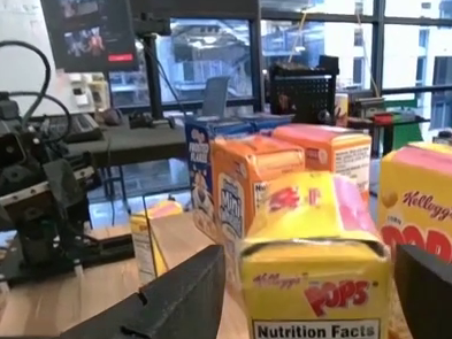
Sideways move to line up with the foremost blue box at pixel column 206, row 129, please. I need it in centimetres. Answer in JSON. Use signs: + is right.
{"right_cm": -8.1}
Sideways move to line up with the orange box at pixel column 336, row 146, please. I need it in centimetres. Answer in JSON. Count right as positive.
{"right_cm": 2.9}
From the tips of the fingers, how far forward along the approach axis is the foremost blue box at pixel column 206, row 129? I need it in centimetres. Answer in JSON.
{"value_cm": 26.2}
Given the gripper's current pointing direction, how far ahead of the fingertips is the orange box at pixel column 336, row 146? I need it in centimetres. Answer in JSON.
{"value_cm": 15.9}
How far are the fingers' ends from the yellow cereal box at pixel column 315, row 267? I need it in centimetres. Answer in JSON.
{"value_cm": 1.4}
